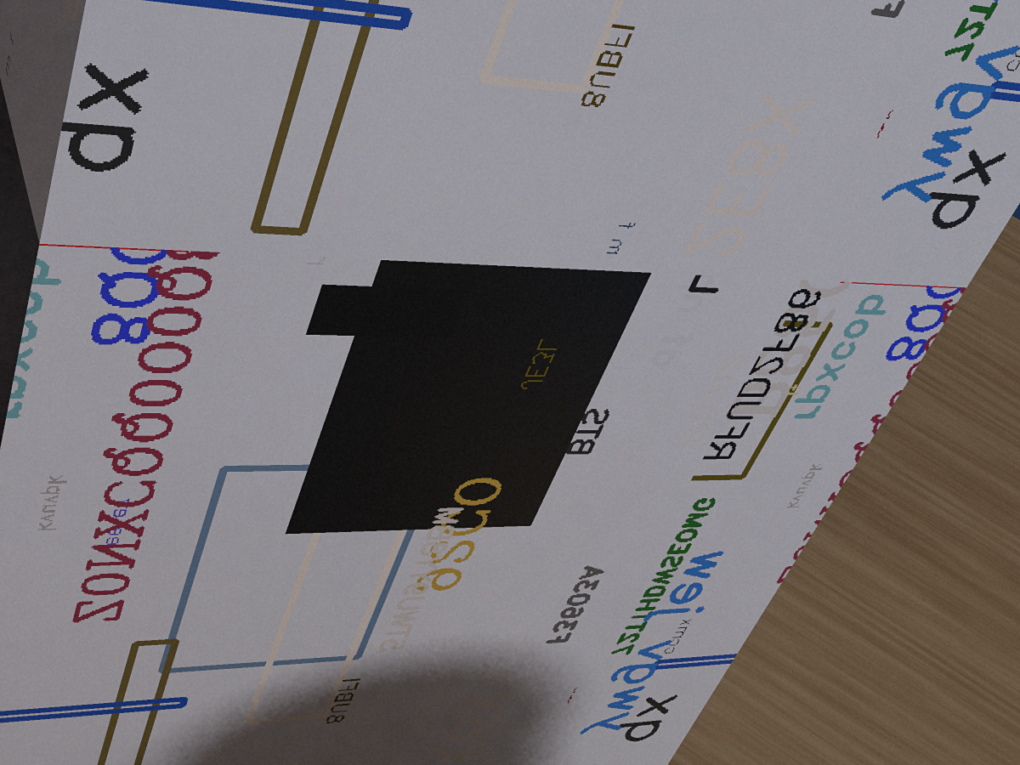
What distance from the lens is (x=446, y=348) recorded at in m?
0.24

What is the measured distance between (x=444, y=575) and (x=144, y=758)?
0.202 feet

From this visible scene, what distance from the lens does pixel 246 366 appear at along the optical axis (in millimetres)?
232

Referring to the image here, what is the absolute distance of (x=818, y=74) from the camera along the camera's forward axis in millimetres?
230

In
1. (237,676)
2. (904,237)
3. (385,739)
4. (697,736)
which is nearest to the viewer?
(904,237)

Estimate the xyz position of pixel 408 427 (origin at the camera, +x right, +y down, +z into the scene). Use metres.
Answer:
(-0.015, 0.007, 0.252)

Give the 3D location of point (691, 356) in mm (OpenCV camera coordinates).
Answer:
(28, -4, 263)

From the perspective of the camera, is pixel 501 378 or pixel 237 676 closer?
pixel 501 378

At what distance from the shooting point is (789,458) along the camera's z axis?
29.1 cm

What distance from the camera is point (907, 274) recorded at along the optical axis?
26.7 centimetres

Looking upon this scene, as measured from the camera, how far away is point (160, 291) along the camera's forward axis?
217 mm

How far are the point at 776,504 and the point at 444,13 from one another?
0.426 ft

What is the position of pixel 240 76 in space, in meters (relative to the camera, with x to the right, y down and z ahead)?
(-0.032, -0.036, 0.199)

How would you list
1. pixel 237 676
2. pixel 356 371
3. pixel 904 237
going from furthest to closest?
pixel 237 676
pixel 904 237
pixel 356 371

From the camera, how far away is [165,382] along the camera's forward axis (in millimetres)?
229

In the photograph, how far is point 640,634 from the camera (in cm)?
31.4

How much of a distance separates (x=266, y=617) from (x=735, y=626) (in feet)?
0.32

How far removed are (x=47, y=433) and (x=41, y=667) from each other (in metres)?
0.05

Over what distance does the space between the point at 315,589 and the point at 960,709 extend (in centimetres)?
23.6

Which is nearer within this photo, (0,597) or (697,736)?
(0,597)

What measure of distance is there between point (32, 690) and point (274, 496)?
0.05 metres

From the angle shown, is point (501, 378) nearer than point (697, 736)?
Yes

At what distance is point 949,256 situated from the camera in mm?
267
